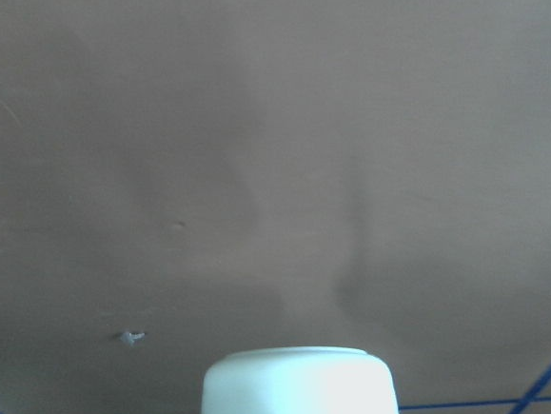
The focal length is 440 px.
Depth reading at the spot at pixel x=84, y=257? No need to be exact. Tell me briefly.
Answer:
About 18 centimeters from the camera.
What's the spatial distance between the spot at pixel x=301, y=233 and the spot at pixel x=158, y=14? No need to be exact. Answer in a sentence.
Answer:
I get 10 centimeters.
How do the spot at pixel x=315, y=169 and the spot at pixel x=301, y=233 compare, which is closer to the camera? Answer in a sentence.
Answer:
The spot at pixel x=315, y=169 is closer to the camera.
